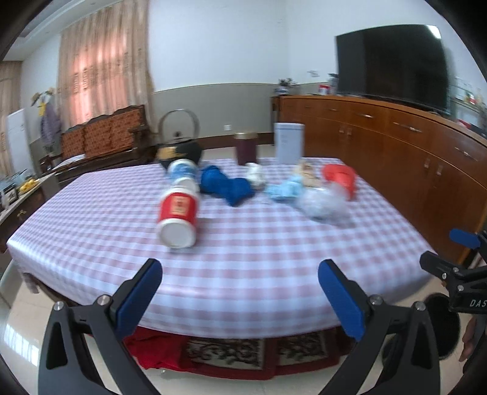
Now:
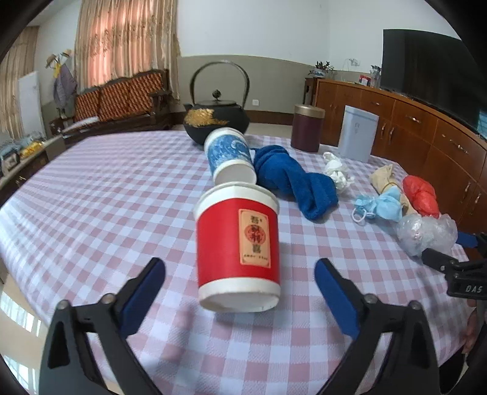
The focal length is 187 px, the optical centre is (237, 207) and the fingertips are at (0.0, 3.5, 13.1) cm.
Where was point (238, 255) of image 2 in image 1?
[170, 211]
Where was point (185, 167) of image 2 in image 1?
[159, 188]
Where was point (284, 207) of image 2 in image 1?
[214, 202]
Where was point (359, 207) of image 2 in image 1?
[270, 194]
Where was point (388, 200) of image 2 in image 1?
[288, 184]
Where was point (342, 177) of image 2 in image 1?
[257, 177]
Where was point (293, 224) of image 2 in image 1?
[218, 209]
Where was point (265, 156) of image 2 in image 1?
[203, 173]
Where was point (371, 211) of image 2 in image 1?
[278, 194]
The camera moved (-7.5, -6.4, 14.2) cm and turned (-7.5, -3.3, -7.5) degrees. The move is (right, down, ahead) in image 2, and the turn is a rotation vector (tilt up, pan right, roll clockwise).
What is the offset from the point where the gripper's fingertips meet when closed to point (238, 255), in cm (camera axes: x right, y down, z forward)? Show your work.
In image 1: (170, 211)
Lens distortion: small
With the camera's turn undone = (170, 211) rotated by (7.5, 3.3, 7.5) degrees = (183, 179)
Shift in y = 179 - 255 = -76 px
Pixels from centre = 179 - 207 = -28 px
Depth = (focal length × move down - pixels from centre × move ahead) / shift = (187 × (-6.4) - (-28) × 14.2) / (-76) = (-1196.8 - (-397.6)) / (-76) = -799.2 / (-76) = 10.5 cm
Right of the camera = (x - centre x) × depth / focal length = (238 - 237) × 10.5 / 187 = 0.1 cm
Down from the camera = (y - centre y) × depth / focal length = (255 - 207) × 10.5 / 187 = 2.7 cm
Offset = (right, down, depth) - fingertips = (0.1, 2.7, 10.5) - (0.0, 3.5, 13.1) = (0.1, -0.8, -2.6) cm
Between the fingers? maybe
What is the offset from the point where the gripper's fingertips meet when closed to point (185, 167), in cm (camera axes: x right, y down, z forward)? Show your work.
In image 1: (159, 188)
Lens distortion: too large to triangulate
Estimated depth ≈ 30.5 cm
Right of the camera ≈ -8.9 cm
Down from the camera ≈ -6.7 cm
Offset = (right, down, depth) - fingertips = (-8.9, -6.7, 30.5) - (0.0, 3.5, 13.1) = (-8.9, -10.2, 17.4) cm
Between the fingers? no
